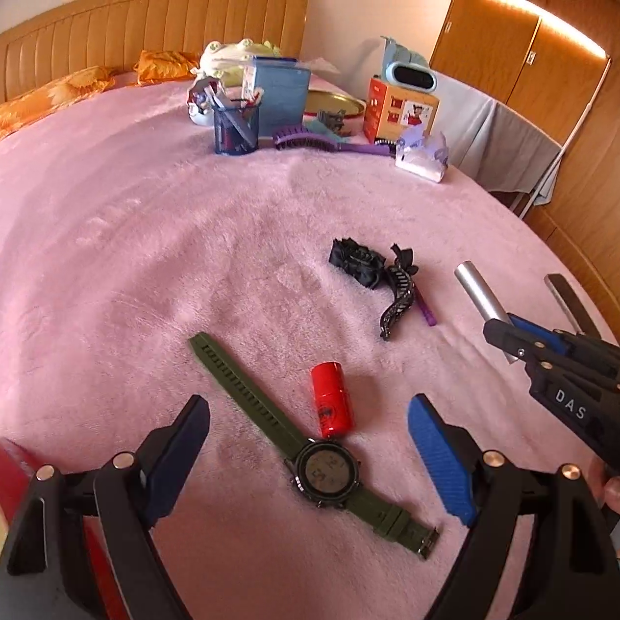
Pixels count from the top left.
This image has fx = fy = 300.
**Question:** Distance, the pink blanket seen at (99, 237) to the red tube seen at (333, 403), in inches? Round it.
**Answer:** 12 in

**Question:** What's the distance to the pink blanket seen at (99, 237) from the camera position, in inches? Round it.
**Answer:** 11 in

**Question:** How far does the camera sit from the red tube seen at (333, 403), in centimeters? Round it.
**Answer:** 20 cm

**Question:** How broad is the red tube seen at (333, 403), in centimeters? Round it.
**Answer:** 2 cm

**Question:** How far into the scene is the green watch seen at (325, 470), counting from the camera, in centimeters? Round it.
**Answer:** 18 cm

